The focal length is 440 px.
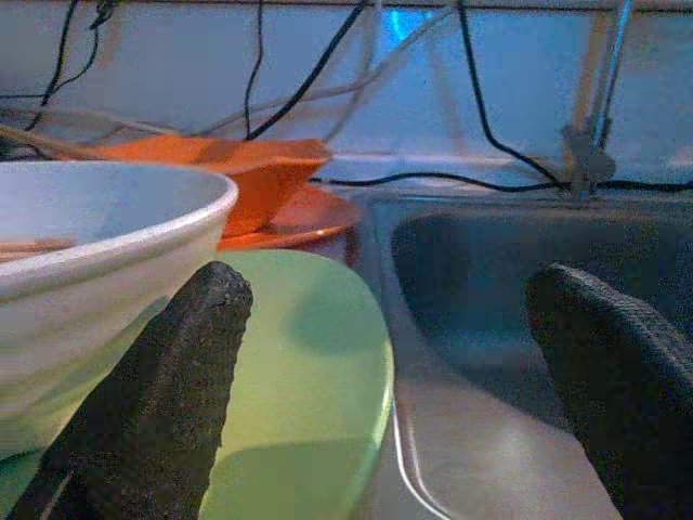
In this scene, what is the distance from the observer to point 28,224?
0.175 metres

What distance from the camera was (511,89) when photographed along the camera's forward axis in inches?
18.16

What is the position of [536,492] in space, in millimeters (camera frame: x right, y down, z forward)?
(49, 61, 115)

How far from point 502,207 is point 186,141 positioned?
30.9cm

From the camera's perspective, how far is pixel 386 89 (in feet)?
1.536

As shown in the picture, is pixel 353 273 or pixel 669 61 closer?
pixel 353 273

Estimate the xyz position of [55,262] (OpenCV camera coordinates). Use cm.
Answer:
(-5.3, 0.0, 7.8)

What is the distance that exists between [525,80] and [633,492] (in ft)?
1.554

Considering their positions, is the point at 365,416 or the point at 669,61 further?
the point at 669,61

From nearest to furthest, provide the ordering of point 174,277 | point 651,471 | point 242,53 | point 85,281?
point 651,471 → point 85,281 → point 174,277 → point 242,53

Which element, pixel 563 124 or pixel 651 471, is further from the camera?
pixel 563 124

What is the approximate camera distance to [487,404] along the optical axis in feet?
0.486

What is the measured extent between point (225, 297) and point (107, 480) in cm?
3.9

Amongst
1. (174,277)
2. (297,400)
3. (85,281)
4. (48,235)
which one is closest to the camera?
(85,281)

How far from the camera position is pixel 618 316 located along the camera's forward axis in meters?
0.072

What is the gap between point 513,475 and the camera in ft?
0.395

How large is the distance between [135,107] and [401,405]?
474 millimetres

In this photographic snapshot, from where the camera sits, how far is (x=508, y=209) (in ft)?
1.430

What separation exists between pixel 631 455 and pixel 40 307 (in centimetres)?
10.4

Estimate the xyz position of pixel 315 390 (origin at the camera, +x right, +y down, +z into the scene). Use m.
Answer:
(-0.011, 0.041, 0.137)

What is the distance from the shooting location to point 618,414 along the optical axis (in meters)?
0.069

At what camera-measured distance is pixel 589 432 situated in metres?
0.077

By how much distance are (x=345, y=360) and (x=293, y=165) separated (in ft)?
0.518
